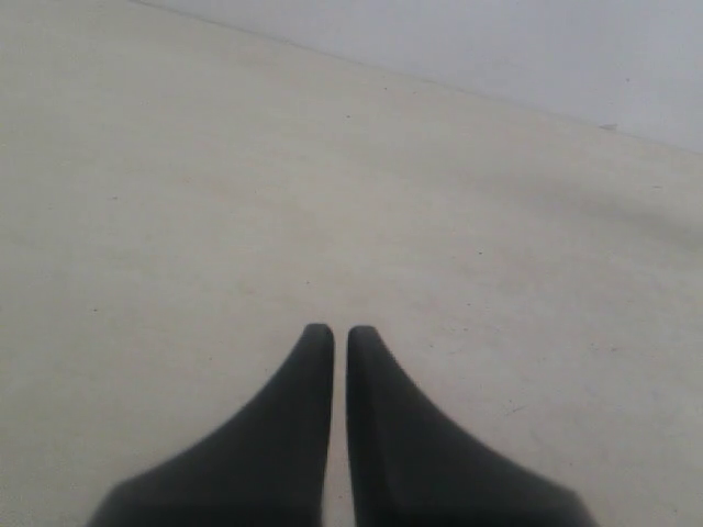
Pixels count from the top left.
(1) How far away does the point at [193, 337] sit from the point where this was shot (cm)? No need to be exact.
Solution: I'd say 30 cm.
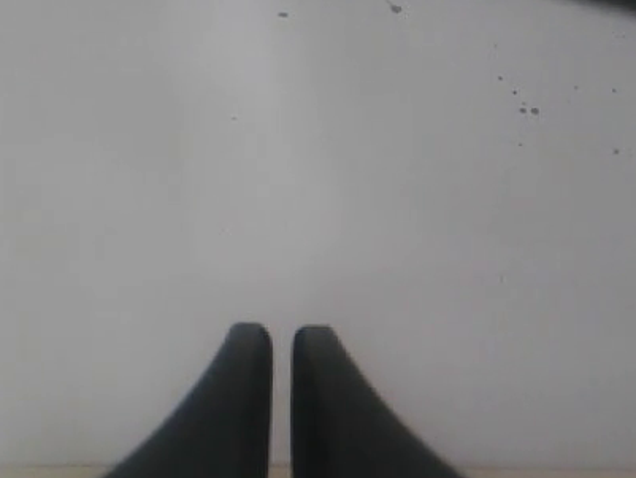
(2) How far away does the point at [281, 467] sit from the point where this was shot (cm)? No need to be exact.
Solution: I'd say 11 cm.
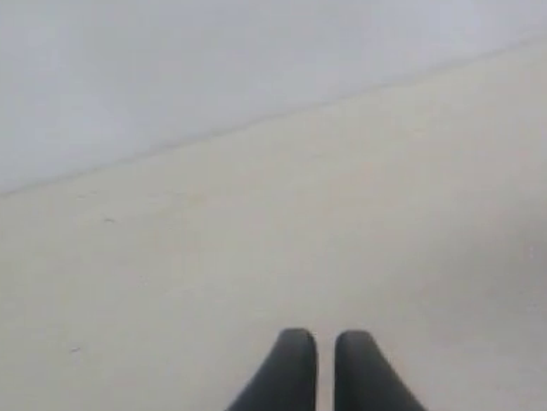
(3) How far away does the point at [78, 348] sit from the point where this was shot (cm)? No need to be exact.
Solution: I'd say 41 cm.
